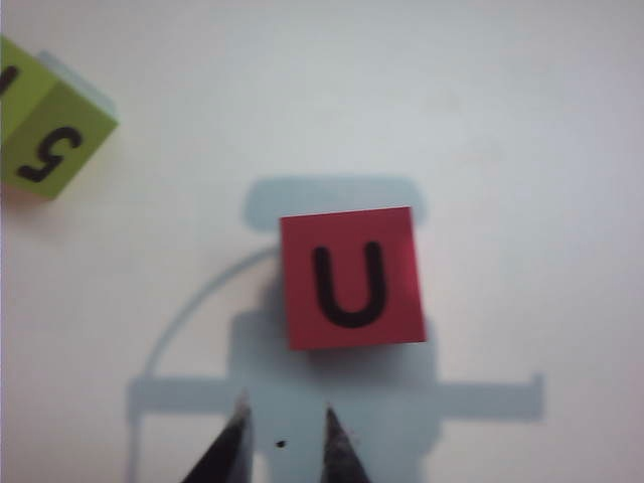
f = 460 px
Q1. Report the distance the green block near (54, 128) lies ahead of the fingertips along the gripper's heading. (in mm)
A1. Roughly 133 mm

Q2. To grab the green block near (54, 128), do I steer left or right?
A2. Left

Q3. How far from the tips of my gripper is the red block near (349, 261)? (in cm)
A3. Roughly 8.3 cm

